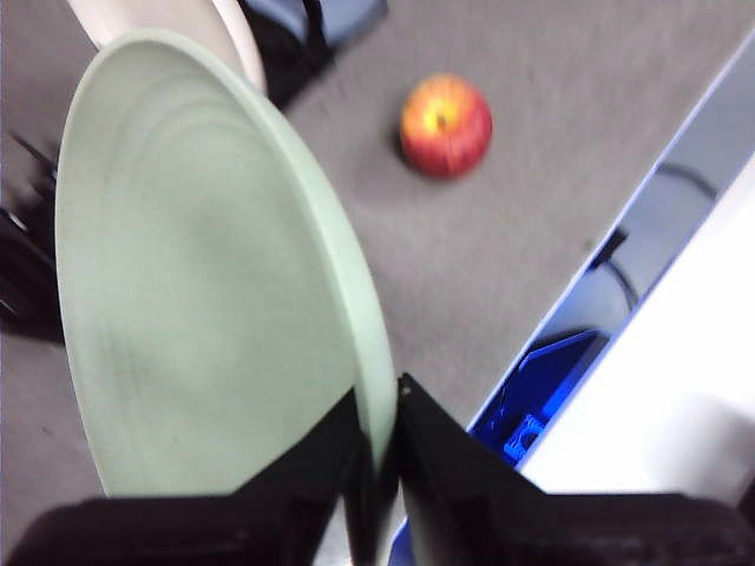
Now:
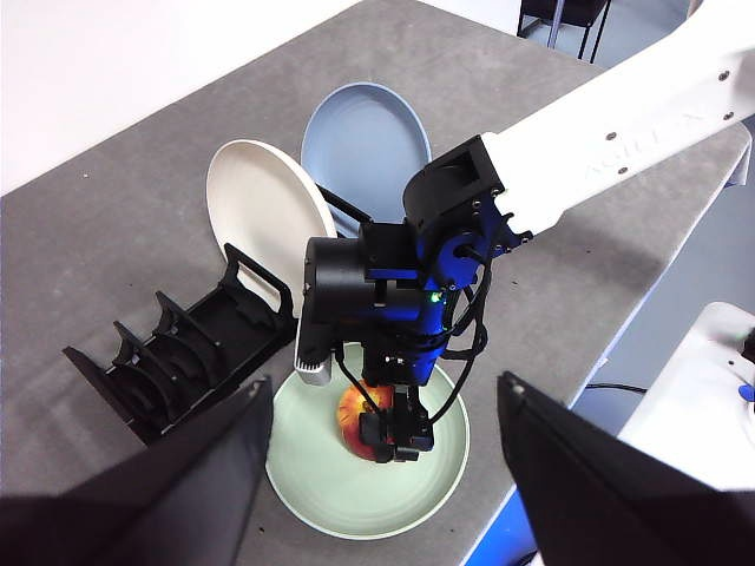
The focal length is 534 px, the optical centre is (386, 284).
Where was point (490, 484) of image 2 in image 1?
[490, 356]
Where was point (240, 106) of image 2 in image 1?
out of view
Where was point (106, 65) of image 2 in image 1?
out of view
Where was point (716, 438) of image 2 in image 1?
out of view
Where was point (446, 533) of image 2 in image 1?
hidden
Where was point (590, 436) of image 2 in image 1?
on the gripper
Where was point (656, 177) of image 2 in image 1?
out of view
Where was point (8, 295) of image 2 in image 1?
out of view
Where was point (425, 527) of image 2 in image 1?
hidden
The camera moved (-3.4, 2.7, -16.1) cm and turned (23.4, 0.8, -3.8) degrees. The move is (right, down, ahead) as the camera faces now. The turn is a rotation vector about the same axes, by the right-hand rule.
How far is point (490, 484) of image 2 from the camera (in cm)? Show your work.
In image 1: (490, 356)
Lens distortion: small
With the camera's turn undone = (490, 356) rotated by (-23.4, -0.8, 3.8) degrees = (484, 613)
Shift in y = 613 - 484 = 129 px
Pixels from centre = 613 - 284 = 329 px
Depth = (focal length * move down - pixels from centre * move ahead) / shift = (534 * 2.7 - 329 * (-16.1)) / 129 = (1441.8 - (-5296.9)) / 129 = 6738.7 / 129 = 52.2 cm
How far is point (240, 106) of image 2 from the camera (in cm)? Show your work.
In image 1: out of view, so can't triangulate
Depth: about 89.6 cm
